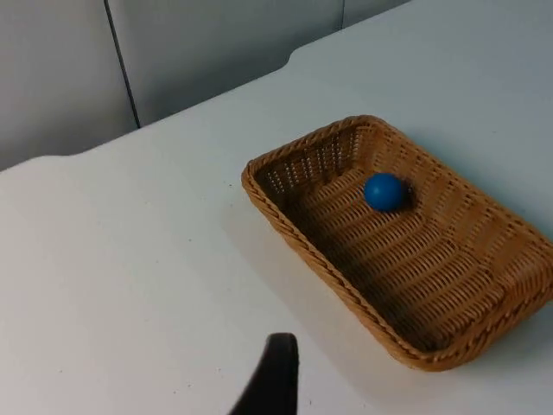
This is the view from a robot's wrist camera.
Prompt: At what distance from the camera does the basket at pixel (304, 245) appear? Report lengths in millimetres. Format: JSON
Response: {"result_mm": 524}

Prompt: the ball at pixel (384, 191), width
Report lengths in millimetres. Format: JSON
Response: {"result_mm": 45}

